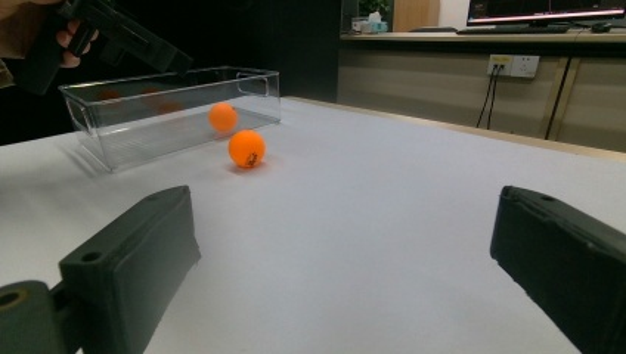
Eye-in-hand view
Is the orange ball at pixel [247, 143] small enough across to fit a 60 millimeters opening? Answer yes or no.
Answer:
Yes
